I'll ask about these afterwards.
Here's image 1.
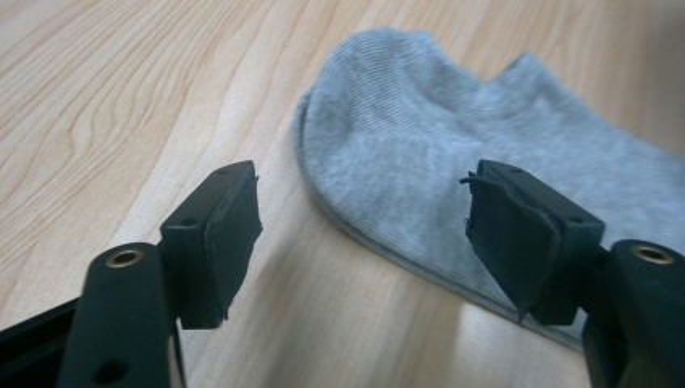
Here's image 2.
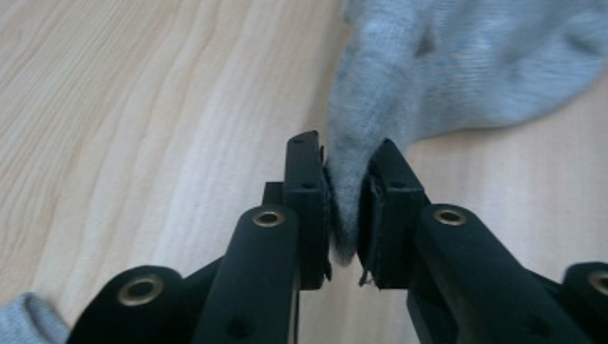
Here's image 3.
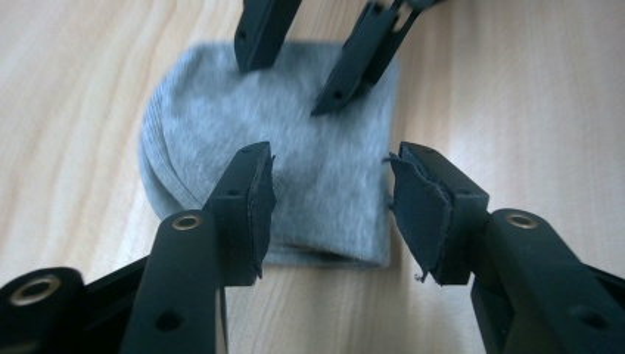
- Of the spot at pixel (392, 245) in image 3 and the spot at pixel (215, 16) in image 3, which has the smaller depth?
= spot at pixel (392, 245) in image 3
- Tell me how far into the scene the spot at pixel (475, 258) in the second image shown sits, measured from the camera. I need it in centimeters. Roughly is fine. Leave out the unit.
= 6
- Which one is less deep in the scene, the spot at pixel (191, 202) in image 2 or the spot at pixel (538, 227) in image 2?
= spot at pixel (538, 227) in image 2
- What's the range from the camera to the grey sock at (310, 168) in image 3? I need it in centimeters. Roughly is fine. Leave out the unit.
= 10
